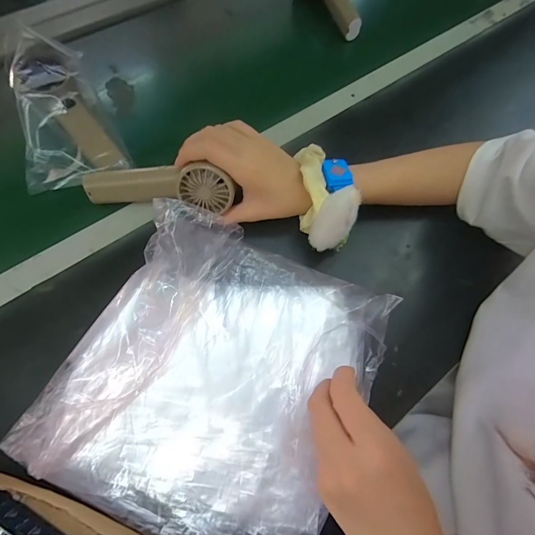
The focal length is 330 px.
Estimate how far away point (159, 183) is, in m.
0.316
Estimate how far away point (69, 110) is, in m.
0.342
